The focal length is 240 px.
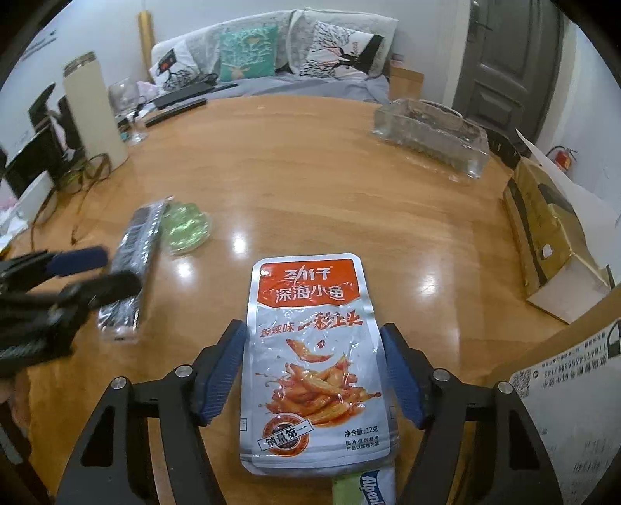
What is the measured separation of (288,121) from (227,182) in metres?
0.171

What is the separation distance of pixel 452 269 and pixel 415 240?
36 millimetres

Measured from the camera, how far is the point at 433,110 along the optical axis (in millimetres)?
291

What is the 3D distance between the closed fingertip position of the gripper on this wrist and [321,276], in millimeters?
32

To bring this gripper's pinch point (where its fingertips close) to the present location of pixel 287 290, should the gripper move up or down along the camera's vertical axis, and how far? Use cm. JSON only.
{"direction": "up", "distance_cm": 2.2}

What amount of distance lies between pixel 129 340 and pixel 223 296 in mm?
74

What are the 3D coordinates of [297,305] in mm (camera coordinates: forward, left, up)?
(127, 6, -22)

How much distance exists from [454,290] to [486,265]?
4.8 centimetres

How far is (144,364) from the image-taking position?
4.29 inches

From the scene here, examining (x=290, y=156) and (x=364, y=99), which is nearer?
(x=290, y=156)

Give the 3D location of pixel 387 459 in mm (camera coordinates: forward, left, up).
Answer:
(74, -34, -84)

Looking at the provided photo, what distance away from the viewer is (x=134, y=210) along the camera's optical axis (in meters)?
0.191

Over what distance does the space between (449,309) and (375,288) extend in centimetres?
5.2

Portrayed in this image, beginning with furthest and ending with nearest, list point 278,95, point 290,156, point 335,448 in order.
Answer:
point 278,95 → point 290,156 → point 335,448

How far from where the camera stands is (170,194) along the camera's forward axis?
203mm

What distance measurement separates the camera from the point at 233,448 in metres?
0.088

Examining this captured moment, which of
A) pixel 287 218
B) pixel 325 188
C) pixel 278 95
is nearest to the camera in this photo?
pixel 287 218

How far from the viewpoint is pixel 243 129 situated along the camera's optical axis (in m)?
0.292

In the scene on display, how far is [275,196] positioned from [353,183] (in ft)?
0.236

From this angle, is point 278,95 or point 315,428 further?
point 278,95

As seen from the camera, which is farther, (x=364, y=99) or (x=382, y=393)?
(x=364, y=99)

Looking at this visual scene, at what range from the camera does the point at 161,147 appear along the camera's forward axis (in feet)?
0.919

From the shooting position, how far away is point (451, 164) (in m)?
0.237

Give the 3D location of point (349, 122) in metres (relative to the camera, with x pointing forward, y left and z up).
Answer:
(0.306, -0.059, 0.211)

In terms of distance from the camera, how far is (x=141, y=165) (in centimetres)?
25.2

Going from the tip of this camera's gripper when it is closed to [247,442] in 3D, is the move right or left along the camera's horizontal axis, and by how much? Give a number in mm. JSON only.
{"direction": "left", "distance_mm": 27}

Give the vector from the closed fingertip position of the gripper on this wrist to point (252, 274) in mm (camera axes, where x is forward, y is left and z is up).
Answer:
(16, 37, 30)
